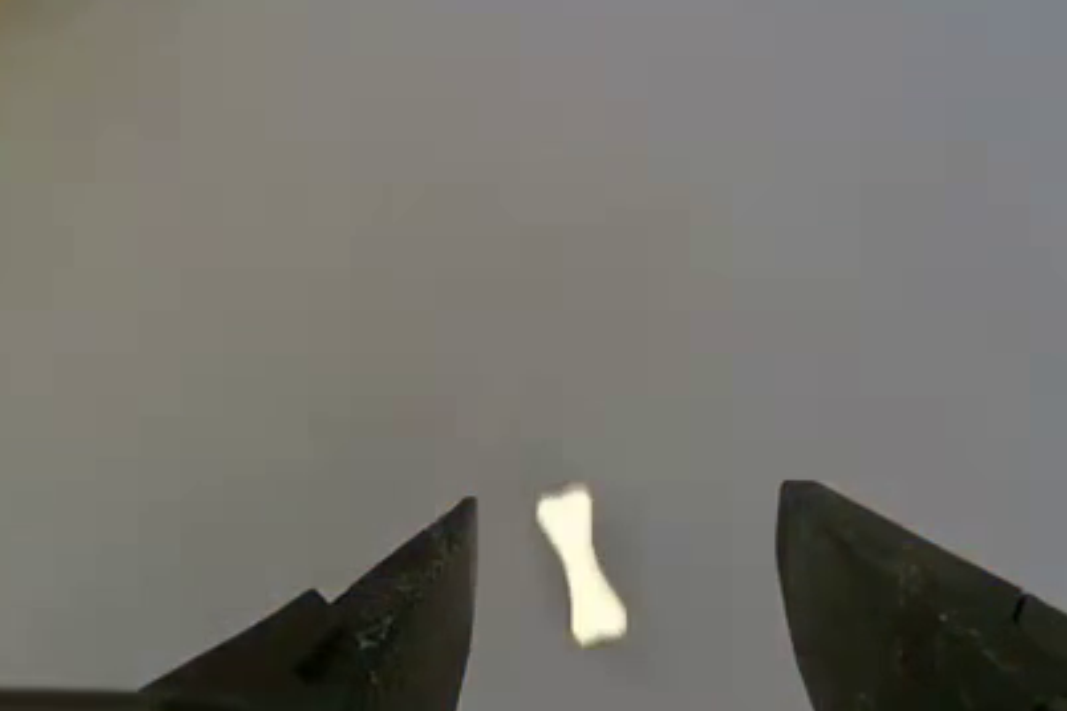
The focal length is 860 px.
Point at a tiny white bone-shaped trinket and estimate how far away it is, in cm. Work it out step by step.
Pixel: (577, 566)
Opposite edges: (559, 491), (604, 644)
Apparent size = sqrt((604 - 559)^2 + (644 - 491)^2) = 159 px
Actual size ≈ 2.7 cm
Depth = focal length * actual size / apparent size = 860 * 2.7 / 159 = 14.6 cm
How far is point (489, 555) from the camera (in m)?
0.148
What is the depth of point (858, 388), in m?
0.166
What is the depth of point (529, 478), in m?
0.151
